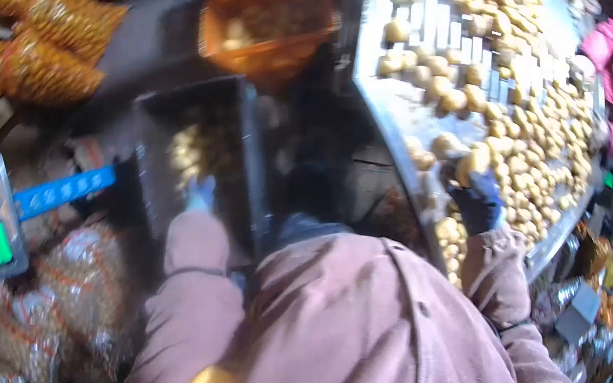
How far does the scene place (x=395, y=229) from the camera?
4.148ft

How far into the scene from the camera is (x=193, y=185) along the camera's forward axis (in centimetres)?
56.8

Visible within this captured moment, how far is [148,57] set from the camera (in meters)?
0.85

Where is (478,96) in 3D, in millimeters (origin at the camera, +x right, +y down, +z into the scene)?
(345, -185, 391)

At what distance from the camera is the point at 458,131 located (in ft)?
1.36

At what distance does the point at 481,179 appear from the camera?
294 mm

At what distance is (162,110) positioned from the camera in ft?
3.08

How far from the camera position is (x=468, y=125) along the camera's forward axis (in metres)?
0.41

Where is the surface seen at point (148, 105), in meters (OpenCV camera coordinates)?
(-0.701, -0.385, 0.926)

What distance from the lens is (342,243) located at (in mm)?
335

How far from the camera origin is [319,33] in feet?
1.68

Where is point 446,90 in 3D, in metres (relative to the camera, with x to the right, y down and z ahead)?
(0.260, -0.182, 0.387)
